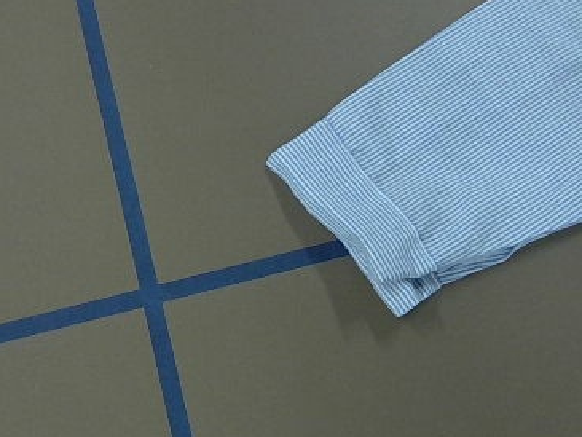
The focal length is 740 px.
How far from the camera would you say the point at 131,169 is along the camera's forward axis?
0.41 metres

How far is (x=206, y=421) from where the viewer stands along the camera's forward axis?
386mm

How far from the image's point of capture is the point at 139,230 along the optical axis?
40.4cm

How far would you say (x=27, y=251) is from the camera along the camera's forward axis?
0.40m

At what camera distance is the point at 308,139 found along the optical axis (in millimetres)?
418

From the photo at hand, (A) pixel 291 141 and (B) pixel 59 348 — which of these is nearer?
(B) pixel 59 348

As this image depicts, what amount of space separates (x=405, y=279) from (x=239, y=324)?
91mm

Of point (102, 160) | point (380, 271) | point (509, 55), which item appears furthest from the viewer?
point (509, 55)

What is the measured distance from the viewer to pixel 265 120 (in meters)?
0.42

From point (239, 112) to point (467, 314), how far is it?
17.0 cm

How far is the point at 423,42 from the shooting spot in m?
0.44

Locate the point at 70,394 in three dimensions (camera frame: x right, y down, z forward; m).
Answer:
(-0.114, 0.091, 0.383)

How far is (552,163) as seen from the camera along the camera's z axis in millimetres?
428

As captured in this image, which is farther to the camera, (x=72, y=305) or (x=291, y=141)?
(x=291, y=141)

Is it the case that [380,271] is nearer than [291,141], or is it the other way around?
[380,271]

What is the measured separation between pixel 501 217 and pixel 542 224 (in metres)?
0.02

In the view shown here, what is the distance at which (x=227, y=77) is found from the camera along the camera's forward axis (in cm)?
42.6

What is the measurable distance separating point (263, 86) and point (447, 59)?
0.11 metres

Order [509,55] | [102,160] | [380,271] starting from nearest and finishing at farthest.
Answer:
[380,271] → [102,160] → [509,55]

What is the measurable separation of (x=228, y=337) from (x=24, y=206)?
132 mm

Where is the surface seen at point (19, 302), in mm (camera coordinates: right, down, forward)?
(-144, 44, 391)

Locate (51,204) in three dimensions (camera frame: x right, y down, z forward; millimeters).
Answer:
(-131, -7, 403)

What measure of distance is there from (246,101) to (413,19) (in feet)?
0.37
